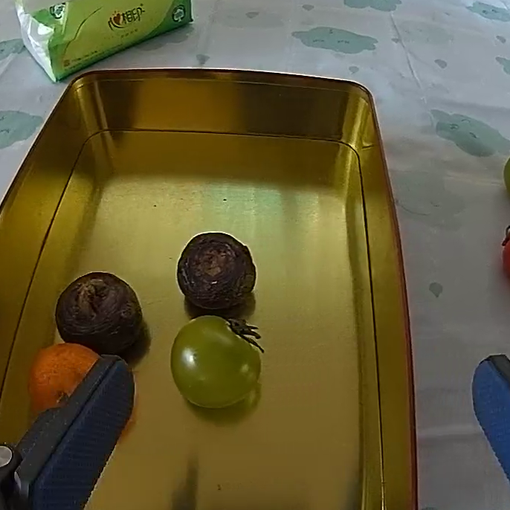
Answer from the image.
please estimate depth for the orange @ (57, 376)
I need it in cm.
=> 15 cm.
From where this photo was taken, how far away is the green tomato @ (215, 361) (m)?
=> 0.17 m.
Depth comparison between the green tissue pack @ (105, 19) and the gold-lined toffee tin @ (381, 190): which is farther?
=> The green tissue pack.
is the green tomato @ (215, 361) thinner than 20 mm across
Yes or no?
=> No.
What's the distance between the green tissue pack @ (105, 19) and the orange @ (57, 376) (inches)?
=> 11 in.
